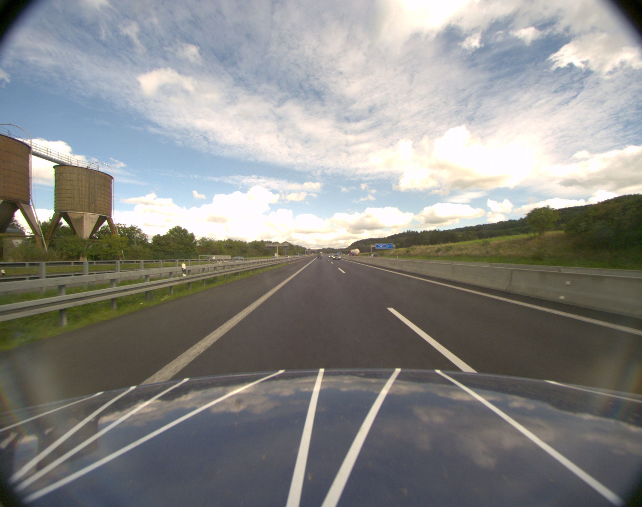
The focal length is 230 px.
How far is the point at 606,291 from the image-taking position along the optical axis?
5.21 m

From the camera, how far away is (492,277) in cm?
865

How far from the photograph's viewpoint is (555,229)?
29316mm

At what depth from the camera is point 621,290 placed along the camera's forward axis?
4950 millimetres

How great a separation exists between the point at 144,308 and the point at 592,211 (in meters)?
36.6

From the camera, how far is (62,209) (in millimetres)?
33317

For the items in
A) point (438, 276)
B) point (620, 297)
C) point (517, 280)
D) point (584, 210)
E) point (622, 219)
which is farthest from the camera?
point (584, 210)

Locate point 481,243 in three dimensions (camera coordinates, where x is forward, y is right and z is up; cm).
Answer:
(4143, 2931, 236)

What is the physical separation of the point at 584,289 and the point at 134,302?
14309mm

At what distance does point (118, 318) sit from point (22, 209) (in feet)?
119

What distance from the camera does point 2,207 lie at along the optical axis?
2553 cm

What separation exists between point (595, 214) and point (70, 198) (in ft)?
212

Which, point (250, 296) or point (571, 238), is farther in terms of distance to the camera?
point (571, 238)

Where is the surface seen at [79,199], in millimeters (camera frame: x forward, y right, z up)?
(33774, -36301, 8506)

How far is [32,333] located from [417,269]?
1670cm

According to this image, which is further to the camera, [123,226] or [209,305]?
[123,226]

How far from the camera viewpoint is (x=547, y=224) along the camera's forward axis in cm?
3051

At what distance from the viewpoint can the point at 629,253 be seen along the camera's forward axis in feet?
63.9

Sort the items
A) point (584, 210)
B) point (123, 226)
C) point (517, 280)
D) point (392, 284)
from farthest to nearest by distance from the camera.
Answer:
point (123, 226) > point (584, 210) > point (392, 284) > point (517, 280)

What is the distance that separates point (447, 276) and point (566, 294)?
5.64m

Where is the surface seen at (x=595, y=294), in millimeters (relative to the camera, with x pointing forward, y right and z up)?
(5424, 6560, -938)

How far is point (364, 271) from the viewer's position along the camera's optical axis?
65.5 ft
